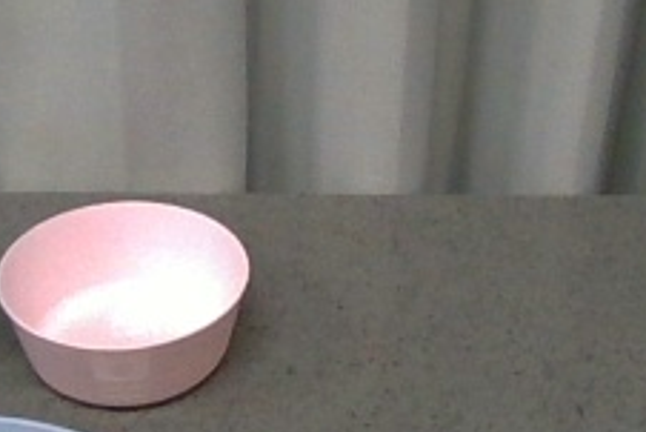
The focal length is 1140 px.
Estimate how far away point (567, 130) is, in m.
0.681
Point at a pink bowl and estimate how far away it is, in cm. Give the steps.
Location: (118, 293)
Opposite edges: (1, 303), (238, 303)
Apparent size = 238 - 1 = 237 px
Real size ~ 11.3 cm
Distance = focal length * real size / apparent size = 1140 * 11.3 / 237 = 54.4 cm
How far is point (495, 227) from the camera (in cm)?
66.5
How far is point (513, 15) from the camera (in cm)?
66.7
